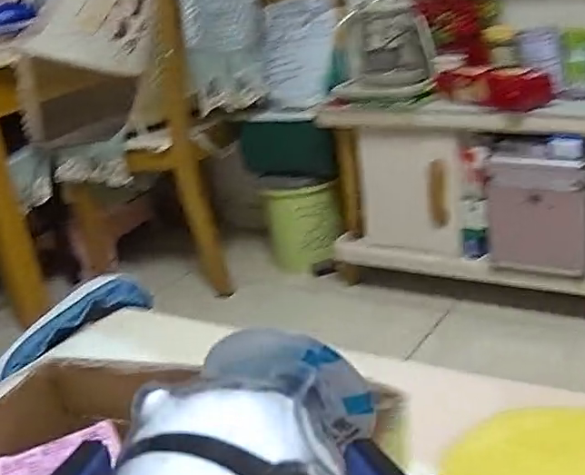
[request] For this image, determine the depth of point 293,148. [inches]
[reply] 56.9
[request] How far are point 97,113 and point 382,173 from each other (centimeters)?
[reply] 65.1
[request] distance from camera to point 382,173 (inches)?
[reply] 51.0
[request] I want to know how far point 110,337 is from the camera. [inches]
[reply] 21.0
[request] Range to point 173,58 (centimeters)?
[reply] 131.3
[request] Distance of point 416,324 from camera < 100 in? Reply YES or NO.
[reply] YES
